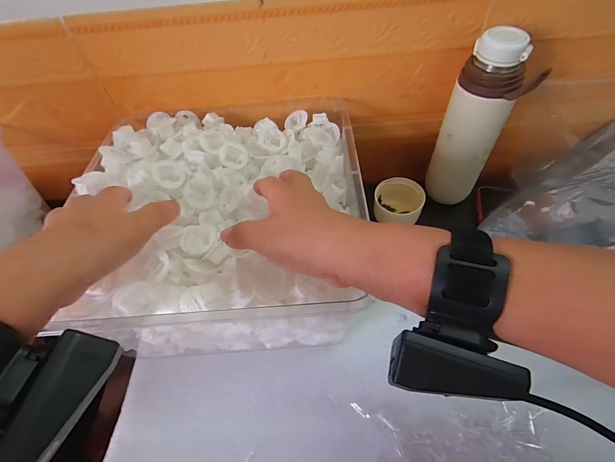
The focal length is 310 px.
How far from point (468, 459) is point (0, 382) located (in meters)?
0.35

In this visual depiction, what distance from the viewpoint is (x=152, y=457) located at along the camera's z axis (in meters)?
0.30

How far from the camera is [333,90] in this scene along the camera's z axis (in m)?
0.41

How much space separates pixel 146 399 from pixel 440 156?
18.05 inches

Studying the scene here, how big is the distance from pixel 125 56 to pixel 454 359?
1.476 feet

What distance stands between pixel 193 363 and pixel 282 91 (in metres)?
0.35

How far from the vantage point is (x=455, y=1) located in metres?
0.33

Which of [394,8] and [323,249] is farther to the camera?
[394,8]

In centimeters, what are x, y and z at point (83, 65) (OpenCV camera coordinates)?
(-26.1, -19.3, 38.1)

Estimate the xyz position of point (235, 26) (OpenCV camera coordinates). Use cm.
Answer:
(-7.8, -22.3, 34.9)

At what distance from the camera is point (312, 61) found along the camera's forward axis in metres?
0.38

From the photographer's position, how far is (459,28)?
0.35 meters

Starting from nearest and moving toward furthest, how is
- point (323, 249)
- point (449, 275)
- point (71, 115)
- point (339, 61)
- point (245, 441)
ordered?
point (449, 275) → point (323, 249) → point (245, 441) → point (339, 61) → point (71, 115)

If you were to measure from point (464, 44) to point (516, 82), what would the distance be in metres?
0.09

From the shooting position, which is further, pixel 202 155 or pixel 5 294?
pixel 202 155

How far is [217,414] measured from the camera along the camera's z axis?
12.76 inches

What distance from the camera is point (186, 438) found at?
0.31 m

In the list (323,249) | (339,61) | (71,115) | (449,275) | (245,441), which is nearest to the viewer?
(449,275)

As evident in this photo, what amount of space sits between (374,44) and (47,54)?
0.37 meters

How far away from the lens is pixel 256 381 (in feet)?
1.11

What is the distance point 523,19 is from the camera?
34.1cm

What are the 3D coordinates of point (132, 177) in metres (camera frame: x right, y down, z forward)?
(-0.182, -0.055, 0.337)

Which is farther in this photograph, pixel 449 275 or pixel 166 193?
pixel 166 193
